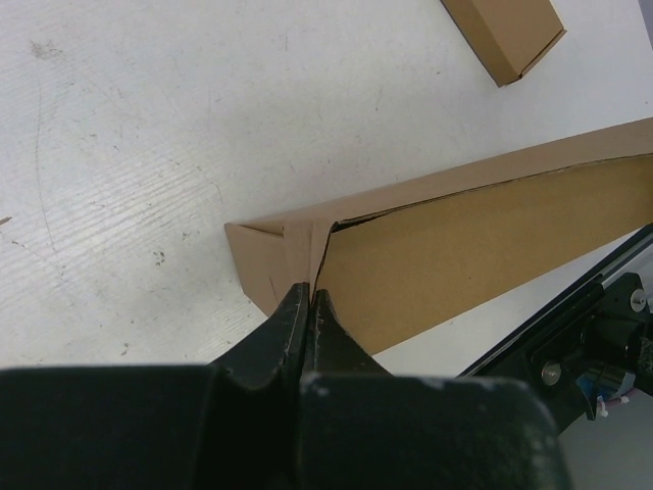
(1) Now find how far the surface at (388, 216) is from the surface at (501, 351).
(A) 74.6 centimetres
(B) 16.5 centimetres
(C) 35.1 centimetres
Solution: C
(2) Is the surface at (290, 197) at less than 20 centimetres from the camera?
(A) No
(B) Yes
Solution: A
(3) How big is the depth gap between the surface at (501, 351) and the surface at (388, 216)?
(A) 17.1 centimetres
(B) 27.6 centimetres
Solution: B
